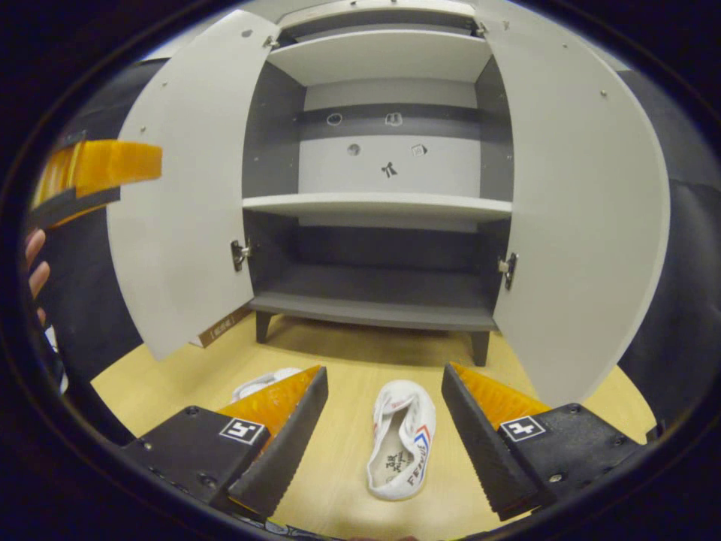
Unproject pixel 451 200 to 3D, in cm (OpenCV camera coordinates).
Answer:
(12.9, -11.4, 31.3)

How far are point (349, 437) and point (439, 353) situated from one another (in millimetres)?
265

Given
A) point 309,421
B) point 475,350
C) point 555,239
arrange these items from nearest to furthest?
point 309,421 < point 555,239 < point 475,350

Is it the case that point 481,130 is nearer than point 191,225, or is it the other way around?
point 191,225

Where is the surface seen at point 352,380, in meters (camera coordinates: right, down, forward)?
(-0.016, 0.216, 0.376)

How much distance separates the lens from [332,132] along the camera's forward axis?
558mm

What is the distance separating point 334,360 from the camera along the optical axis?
1.415 ft

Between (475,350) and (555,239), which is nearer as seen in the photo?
(555,239)

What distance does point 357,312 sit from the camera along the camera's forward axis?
380 millimetres

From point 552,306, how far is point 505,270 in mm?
127

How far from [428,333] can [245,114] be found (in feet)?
2.152

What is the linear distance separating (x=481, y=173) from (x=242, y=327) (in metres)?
0.740

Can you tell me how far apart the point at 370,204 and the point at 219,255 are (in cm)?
26.6

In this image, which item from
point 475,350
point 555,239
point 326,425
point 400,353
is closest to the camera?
point 555,239

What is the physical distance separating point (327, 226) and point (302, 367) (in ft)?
1.312

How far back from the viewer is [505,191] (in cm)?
33.5

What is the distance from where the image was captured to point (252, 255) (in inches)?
17.46

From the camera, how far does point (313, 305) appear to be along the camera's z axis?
409 mm

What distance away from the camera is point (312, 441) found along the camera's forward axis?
24.4 cm

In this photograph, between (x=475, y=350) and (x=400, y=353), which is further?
(x=400, y=353)

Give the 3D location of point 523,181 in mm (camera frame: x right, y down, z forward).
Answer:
(216, -140, 248)

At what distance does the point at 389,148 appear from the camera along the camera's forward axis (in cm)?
54.6

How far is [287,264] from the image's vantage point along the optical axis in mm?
594
